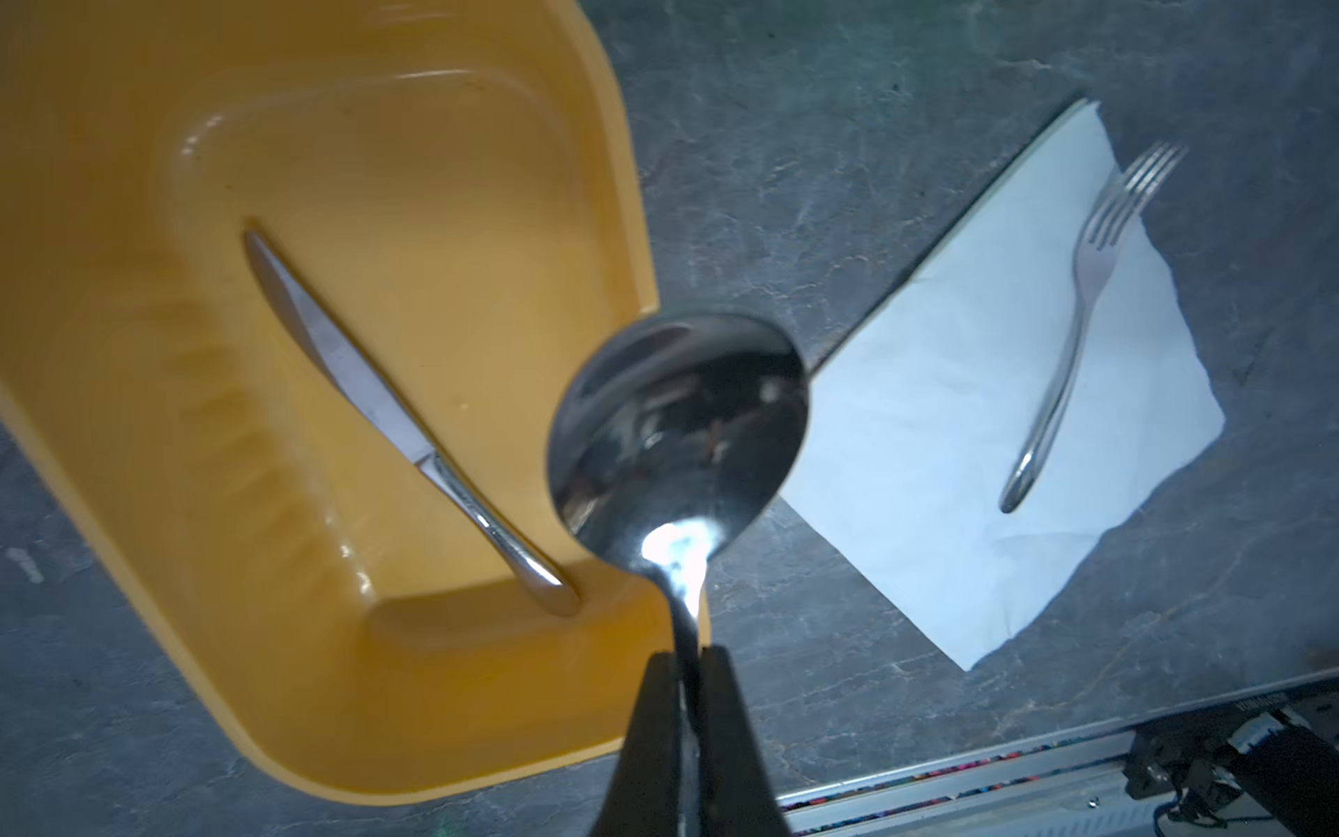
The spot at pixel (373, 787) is 0.064 metres above the table.
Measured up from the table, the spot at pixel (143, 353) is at 0.032 metres.
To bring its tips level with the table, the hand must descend 0.126 metres.
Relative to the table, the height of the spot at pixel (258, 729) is 0.063 metres.
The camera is 0.196 metres above the table.
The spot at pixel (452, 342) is 0.000 metres above the table.
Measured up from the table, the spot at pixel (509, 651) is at 0.019 metres.
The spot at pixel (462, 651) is 0.015 metres above the table.
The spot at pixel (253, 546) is 0.031 metres above the table.
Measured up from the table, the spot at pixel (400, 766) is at 0.058 metres.
